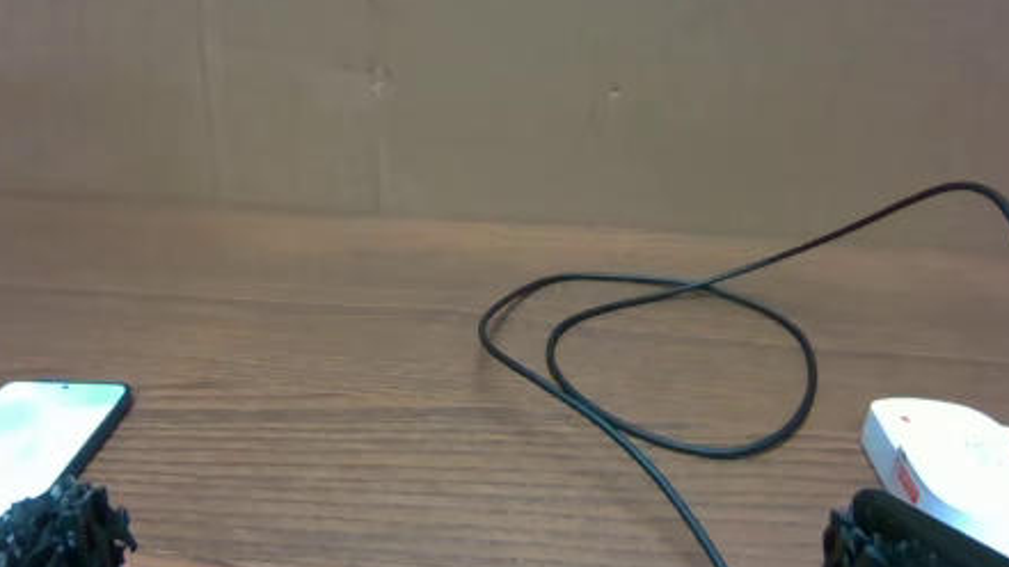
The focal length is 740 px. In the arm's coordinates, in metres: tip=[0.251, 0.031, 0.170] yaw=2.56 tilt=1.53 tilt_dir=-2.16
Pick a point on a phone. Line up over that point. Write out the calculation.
Phone: at (35, 430)
Going straight down, the gripper lands: below the image
Error right in the image ≈ -0.227 m
Error up in the image ≈ 0.224 m
Image right, in the arm's axes = (cos(yaw), sin(yaw)) = (cos(2.56), sin(2.56)) = (-0.836, 0.549)
Image up, in the arm's axes = (-sin(yaw), cos(yaw)) = (-0.549, -0.836)
Move = error right × image right + error up × image up = -0.227 × (-0.836, 0.549) + 0.224 × (-0.549, -0.836) = (0.067, -0.312) m
Target = tip + move = (0.251, 0.031) + (0.067, -0.312) = (0.318, -0.281) m
Length of the move = √(0.067² + (-0.312)²) = 0.319 m
Lined up to begin with (within 0.02 m)? 0.319 ≥ 0.02, so no
